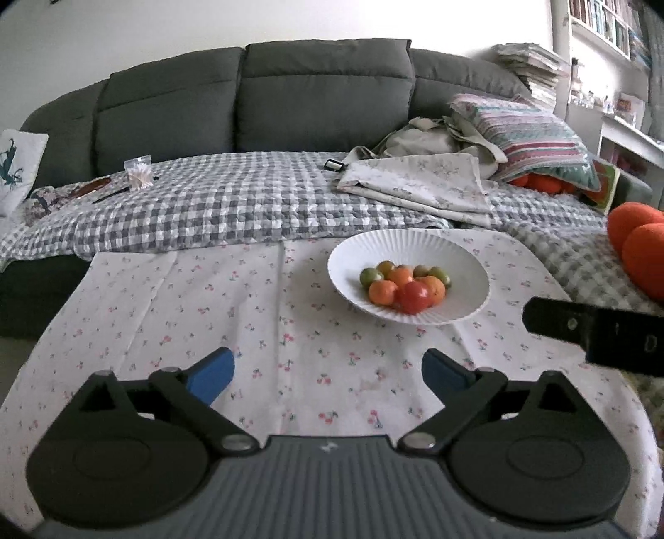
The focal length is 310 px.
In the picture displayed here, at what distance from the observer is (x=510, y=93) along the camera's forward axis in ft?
2.886

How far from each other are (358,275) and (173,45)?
4.242 feet

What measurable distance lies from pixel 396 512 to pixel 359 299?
314 mm

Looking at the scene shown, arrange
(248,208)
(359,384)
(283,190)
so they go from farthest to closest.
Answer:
(283,190)
(248,208)
(359,384)

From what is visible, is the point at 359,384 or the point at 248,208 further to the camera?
the point at 248,208

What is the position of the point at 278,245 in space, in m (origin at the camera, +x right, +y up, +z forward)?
(-0.082, 0.055, 0.510)

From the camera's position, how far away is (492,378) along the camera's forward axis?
85 mm

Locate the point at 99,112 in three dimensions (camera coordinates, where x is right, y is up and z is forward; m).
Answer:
(-0.896, 0.652, 0.827)

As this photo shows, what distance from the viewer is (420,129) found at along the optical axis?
32.02 inches

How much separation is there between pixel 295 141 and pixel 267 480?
3.255 feet

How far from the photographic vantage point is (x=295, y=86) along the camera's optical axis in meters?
0.871

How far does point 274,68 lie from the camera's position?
86.8 centimetres

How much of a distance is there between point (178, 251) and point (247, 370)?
0.305 meters

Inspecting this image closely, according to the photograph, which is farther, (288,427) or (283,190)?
(283,190)

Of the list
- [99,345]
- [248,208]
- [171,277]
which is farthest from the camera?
[248,208]

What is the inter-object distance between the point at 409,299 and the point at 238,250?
302 millimetres

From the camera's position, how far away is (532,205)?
587 mm

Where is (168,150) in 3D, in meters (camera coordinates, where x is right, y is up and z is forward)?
(-0.545, 0.437, 0.891)

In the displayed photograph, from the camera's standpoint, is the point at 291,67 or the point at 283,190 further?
the point at 291,67

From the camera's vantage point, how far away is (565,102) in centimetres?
102.8

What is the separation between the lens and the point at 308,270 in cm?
46.0

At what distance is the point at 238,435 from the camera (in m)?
0.063

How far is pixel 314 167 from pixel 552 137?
0.651 metres
